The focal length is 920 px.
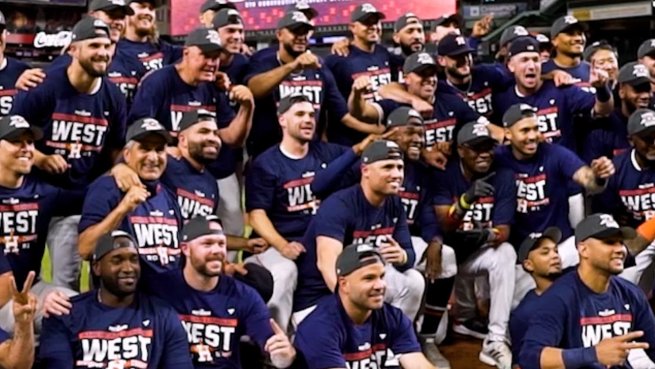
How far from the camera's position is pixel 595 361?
15.0ft

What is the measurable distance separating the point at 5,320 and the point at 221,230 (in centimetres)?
132

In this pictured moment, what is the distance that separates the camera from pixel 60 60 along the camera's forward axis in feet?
20.7

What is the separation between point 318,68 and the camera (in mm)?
7444

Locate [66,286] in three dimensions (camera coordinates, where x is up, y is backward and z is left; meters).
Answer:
(-0.65, -5.93, 1.68)

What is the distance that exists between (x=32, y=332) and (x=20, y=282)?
1.53 m

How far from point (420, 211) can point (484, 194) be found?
720 millimetres

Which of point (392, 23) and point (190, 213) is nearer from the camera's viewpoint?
point (190, 213)

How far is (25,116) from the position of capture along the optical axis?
19.5 ft

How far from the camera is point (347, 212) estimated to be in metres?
6.02

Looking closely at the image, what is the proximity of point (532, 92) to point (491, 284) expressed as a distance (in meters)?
1.86

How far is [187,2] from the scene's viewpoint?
3213cm

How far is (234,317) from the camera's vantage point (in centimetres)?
517

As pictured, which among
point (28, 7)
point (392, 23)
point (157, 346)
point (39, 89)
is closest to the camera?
point (157, 346)

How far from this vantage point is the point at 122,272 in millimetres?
4659

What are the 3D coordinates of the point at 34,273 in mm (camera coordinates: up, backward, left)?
(-539, -5579, 1772)

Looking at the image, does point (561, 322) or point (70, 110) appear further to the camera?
point (70, 110)

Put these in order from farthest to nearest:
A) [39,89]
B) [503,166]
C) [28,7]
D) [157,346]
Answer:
[28,7] > [503,166] > [39,89] > [157,346]

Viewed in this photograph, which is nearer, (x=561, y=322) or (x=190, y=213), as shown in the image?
(x=561, y=322)

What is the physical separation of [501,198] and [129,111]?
9.56 ft

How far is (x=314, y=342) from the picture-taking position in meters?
4.84

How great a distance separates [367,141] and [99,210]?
78.6 inches

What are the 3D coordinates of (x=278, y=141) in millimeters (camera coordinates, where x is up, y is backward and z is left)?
(349, -7527, 397)
